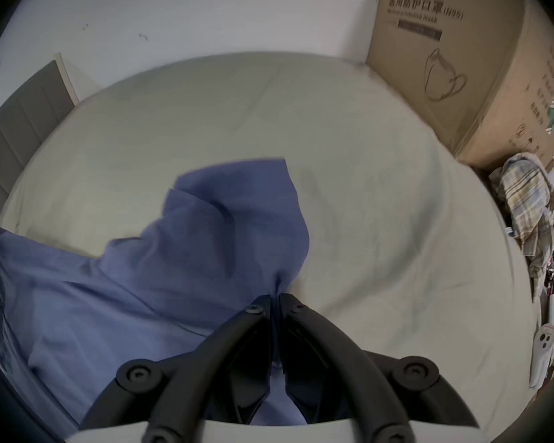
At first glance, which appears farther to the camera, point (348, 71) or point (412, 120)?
point (348, 71)

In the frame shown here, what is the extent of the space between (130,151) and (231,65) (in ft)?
1.300

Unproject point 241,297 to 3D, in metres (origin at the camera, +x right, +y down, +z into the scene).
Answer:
(-0.025, 0.055, 0.130)

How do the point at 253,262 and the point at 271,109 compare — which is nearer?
the point at 253,262

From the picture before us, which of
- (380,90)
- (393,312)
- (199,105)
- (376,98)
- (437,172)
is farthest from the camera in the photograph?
(380,90)

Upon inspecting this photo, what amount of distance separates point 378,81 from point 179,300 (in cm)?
67.4

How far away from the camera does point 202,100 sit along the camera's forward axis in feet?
0.928

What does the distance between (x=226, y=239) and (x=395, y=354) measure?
0.170 metres

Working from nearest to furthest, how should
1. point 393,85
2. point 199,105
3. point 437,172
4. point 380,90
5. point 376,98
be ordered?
1. point 437,172
2. point 199,105
3. point 376,98
4. point 380,90
5. point 393,85

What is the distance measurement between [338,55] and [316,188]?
2.447 ft

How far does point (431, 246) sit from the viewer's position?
154 mm

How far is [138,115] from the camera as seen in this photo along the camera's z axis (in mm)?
275

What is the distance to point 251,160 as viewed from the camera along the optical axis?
0.630ft

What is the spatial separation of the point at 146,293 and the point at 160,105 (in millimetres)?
353

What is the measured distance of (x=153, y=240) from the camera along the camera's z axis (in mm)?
146

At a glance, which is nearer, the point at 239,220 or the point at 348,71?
the point at 239,220

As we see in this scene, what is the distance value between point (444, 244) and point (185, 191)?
0.913ft

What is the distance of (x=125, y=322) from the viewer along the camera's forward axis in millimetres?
112

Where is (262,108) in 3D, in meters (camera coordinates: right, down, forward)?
(-0.023, -0.176, 0.262)

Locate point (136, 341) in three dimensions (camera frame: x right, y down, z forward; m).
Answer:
(-0.114, 0.098, 0.107)

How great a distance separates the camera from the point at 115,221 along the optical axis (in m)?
0.159

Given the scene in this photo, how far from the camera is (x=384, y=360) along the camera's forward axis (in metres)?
0.051

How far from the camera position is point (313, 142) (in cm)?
22.0
